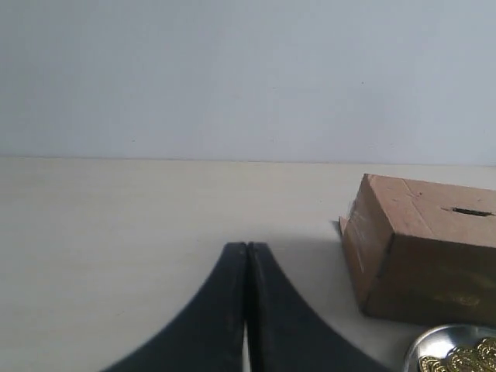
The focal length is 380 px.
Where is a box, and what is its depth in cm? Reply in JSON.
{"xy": [422, 248], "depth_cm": 35.5}
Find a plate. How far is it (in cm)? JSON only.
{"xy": [425, 351], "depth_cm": 35.3}
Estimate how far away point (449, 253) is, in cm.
35.6
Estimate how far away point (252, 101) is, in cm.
67.3
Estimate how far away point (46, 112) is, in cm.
61.1
